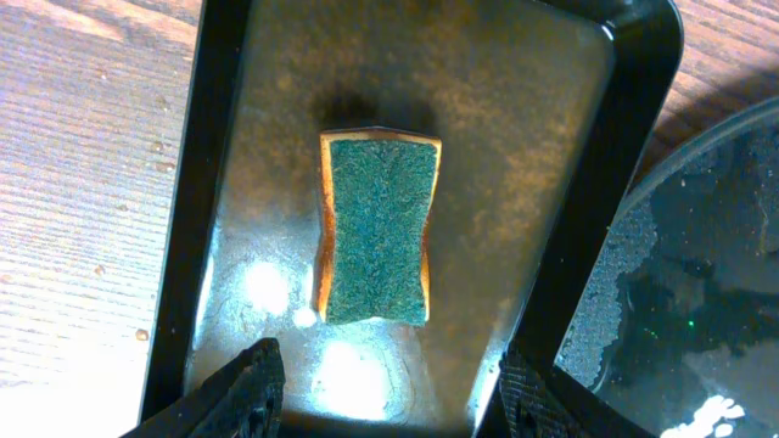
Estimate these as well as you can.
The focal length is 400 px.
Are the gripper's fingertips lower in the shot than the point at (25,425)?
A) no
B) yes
A
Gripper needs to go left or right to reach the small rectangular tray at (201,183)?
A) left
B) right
A
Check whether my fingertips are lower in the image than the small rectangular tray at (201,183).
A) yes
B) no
A
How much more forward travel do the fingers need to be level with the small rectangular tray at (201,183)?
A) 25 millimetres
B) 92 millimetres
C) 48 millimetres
B
